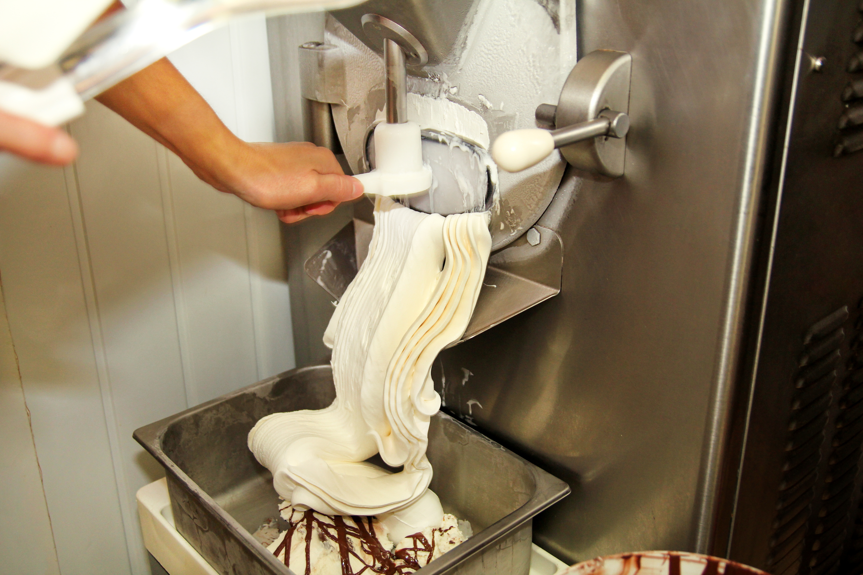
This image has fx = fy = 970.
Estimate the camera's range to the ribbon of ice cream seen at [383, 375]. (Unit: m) 0.963 m
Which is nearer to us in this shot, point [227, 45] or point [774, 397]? point [774, 397]
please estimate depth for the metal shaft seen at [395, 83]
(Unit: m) 0.948 m
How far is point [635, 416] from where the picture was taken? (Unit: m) 0.915 m
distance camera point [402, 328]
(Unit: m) 0.956 m
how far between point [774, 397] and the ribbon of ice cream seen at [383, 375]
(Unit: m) 0.369 m
